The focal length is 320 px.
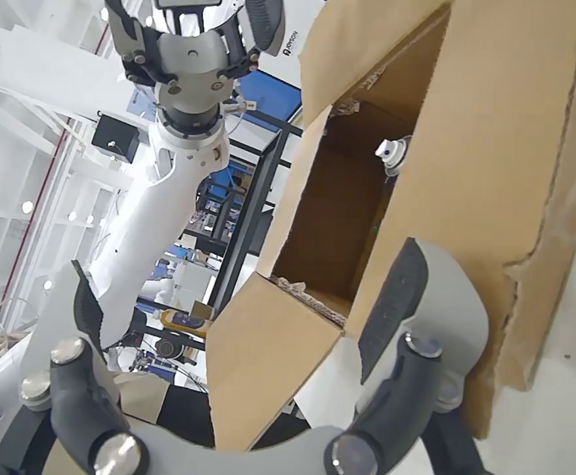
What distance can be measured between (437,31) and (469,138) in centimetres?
12.6

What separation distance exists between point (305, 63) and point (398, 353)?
0.492 meters

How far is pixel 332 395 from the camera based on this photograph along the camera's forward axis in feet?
1.603

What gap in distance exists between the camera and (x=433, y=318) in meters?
0.085

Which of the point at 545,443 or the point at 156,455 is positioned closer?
the point at 156,455

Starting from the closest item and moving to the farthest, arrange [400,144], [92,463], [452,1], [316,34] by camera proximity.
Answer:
[92,463], [452,1], [400,144], [316,34]

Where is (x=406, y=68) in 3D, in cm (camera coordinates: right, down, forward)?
(10.5, -14.8, 28.8)

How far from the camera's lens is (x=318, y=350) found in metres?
0.219

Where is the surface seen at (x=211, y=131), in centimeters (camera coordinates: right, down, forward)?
(-9.0, -11.7, 35.6)

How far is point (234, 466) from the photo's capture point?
6.0 cm

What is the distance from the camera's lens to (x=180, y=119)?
0.325 meters

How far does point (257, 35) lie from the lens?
9.79 inches

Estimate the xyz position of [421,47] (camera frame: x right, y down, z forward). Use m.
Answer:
(0.107, -0.150, 0.258)

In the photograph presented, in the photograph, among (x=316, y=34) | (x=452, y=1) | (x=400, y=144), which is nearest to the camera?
(x=452, y=1)

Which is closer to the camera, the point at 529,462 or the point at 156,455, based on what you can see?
the point at 156,455

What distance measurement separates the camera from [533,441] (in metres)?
0.237

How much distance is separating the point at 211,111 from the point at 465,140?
0.246m

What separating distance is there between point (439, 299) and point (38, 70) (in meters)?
4.683

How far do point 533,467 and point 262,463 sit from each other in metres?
0.271

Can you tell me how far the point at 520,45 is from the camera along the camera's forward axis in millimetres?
154

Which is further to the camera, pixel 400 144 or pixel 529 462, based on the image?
pixel 400 144

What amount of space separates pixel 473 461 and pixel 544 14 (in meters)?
0.185

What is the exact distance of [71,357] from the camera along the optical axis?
0.231ft
